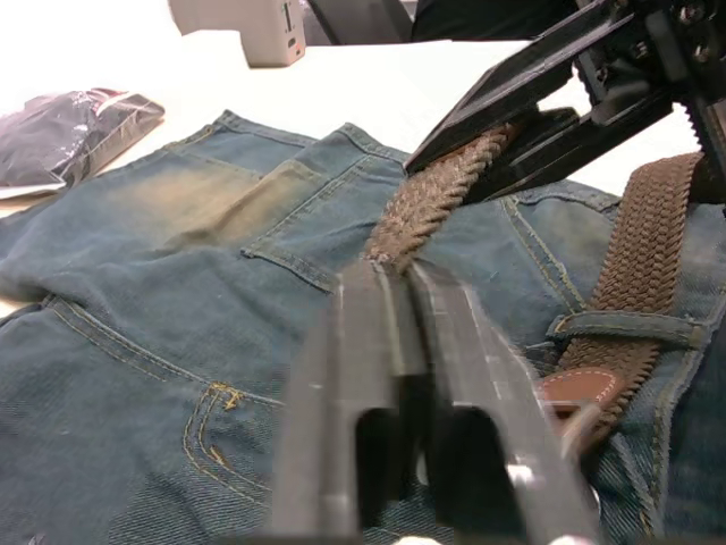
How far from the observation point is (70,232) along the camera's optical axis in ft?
1.110

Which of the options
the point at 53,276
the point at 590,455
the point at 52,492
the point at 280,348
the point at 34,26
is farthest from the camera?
the point at 34,26

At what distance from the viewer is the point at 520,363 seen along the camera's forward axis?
0.065 m

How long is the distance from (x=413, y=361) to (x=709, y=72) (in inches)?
4.64

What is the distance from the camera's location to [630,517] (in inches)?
5.62

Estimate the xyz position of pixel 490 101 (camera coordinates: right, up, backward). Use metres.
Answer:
(0.038, 0.049, -0.131)

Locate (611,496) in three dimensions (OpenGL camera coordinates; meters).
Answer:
(0.083, -0.075, -0.147)

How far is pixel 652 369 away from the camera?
0.563 ft

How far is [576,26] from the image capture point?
5.05 inches

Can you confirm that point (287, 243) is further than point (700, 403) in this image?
Yes

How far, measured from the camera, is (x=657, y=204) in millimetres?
205

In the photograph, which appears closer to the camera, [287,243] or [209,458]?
[209,458]

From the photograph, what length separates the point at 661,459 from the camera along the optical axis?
148mm

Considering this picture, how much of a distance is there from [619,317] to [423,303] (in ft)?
0.496

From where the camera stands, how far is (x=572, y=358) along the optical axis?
188 mm

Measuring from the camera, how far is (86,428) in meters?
0.206

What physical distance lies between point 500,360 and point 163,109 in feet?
1.923

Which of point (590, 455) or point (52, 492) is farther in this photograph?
point (52, 492)

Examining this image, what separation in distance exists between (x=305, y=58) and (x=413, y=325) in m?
0.736

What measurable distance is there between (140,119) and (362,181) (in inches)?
12.02

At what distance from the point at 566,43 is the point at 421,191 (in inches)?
2.40

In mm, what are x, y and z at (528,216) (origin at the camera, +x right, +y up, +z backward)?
(111, 36, -300)

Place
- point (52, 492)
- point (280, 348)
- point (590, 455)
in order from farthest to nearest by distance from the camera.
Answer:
point (280, 348) > point (52, 492) > point (590, 455)
